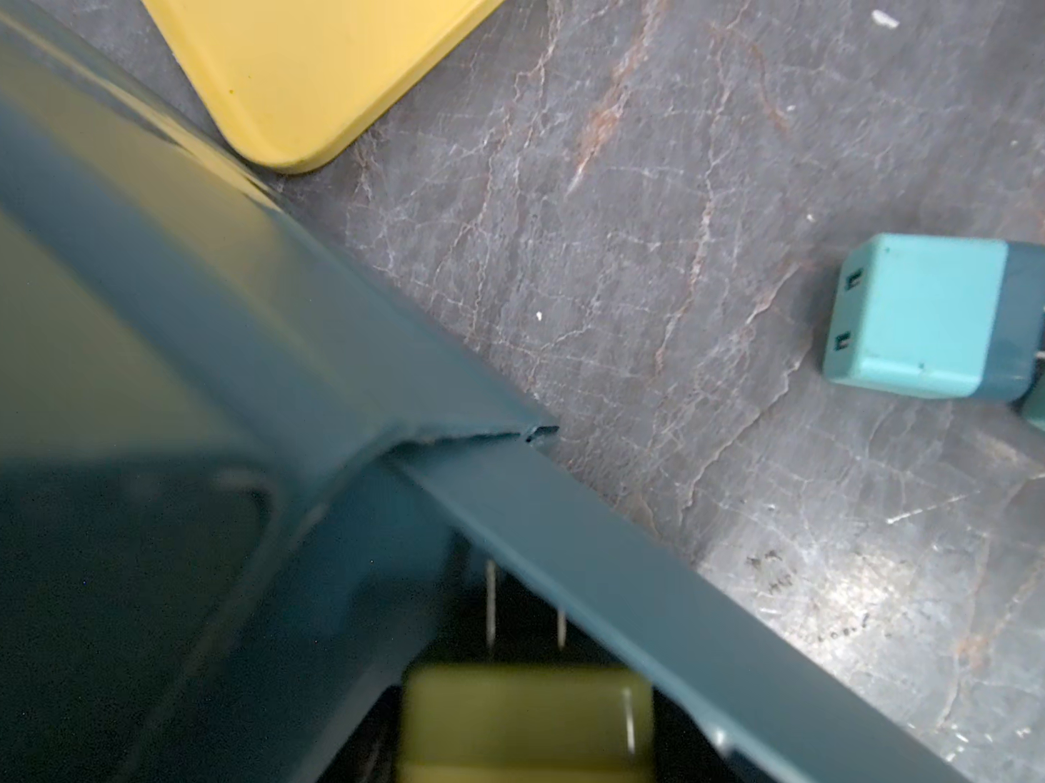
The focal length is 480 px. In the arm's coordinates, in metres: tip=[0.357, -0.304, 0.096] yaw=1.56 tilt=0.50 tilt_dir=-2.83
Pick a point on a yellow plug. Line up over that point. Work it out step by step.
Yellow plug: at (525, 735)
Going straight down, the gripper lands at: (524, 705)
Error right in the image ≈ 0.004 m
Error up in the image ≈ 0.006 m (measured in the arm's xy plane; from this camera angle, the point appears below the landing spot)
Image right, in the arm's axes = (cos(yaw), sin(yaw)) = (cos(1.56), sin(1.56)) = (0.011, 1.000)
Image up, in the arm's axes = (-sin(yaw), cos(yaw)) = (-1.000, 0.011)
Move = error right × image right + error up × image up = 0.004 × (0.011, 1.000) + 0.006 × (-1.000, 0.011) = (-0.006, 0.004) m
Goal = tip + move = (0.357, -0.304) + (-0.006, 0.004) = (0.351, -0.300) m
Distance to move = √((-0.006)² + 0.004²) = 0.007 m
Already lined up (within 0.02 m)? 0.007 < 0.02, so yes
